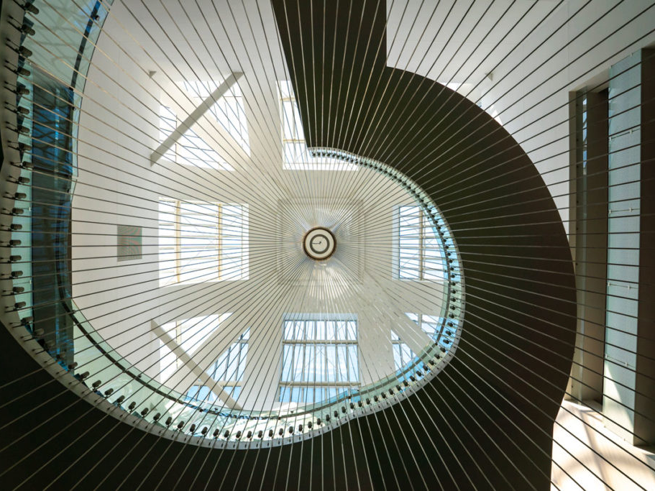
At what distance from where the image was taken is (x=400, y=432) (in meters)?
3.00

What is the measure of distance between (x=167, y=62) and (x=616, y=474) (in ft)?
27.8

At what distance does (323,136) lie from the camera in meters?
3.15

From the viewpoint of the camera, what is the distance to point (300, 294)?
17.8 feet

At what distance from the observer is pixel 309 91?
2876 millimetres

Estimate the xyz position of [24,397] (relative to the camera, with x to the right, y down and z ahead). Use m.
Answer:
(-1.90, 0.96, 2.23)

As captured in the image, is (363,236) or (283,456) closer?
(283,456)

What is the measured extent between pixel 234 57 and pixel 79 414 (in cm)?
536

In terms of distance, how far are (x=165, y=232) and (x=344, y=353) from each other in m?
4.43

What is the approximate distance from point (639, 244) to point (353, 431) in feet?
11.7

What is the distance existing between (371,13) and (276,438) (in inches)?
137

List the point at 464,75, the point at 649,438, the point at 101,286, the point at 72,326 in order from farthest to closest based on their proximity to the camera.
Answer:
the point at 464,75
the point at 101,286
the point at 649,438
the point at 72,326

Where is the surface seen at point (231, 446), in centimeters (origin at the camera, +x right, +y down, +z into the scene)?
(-79, 165, 292)

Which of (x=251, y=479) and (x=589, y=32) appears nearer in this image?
(x=251, y=479)

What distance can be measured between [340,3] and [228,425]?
11.6ft

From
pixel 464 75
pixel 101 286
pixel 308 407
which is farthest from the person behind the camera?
pixel 464 75

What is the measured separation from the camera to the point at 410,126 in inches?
116

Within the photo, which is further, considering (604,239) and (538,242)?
(604,239)

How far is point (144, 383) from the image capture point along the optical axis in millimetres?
2925

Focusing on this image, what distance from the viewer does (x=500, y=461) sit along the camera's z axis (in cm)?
296

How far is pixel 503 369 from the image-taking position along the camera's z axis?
292cm

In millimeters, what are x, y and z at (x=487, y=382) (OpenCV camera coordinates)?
(1306, 1114, 2935)

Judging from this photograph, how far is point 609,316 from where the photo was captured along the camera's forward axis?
4.49 meters
